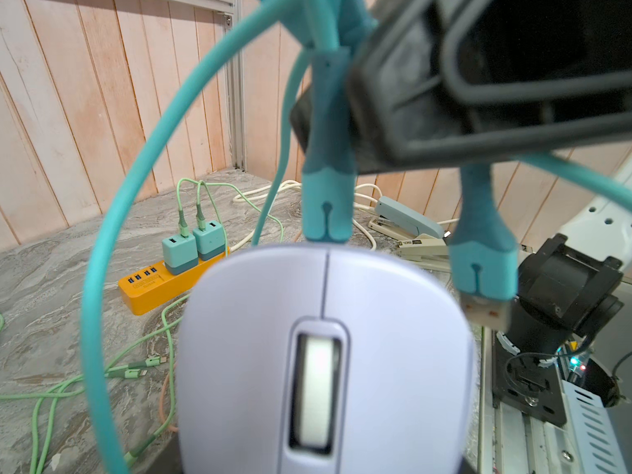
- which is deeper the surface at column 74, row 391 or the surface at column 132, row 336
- The surface at column 132, row 336.
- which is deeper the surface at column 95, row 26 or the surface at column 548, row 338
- The surface at column 95, row 26.
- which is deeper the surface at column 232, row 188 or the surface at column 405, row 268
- The surface at column 232, row 188.
